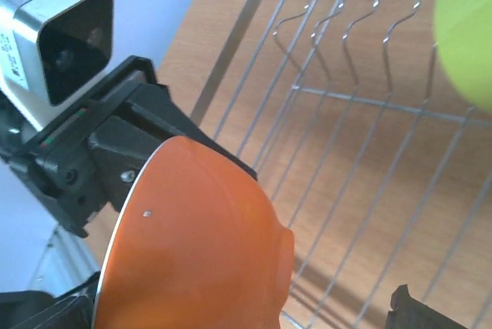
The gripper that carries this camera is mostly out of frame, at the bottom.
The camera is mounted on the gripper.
Estimate the left/right move needed to align the gripper with the dish rack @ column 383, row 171. I need it in cm. Answer in JSON. Count right as positive. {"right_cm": 12.2}
Measured only along the gripper's pointing direction, how far away from the fingertips is the orange bowl @ column 194, row 285 in cm? Answer in JSON. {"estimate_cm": 0.6}
How far is the dish rack from me, looking through this camera in cm? Answer in JSON. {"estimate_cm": 28.1}
what correction lines the end effector up with the orange bowl @ column 194, row 285? horizontal and vertical
I need it in cm. Answer in JSON. Positive means right and down. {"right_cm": -1.4, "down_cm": -0.6}
Current distance from fingertips to the lime green bowl @ column 470, row 27 in cm? Answer in JSON. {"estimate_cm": 18.7}
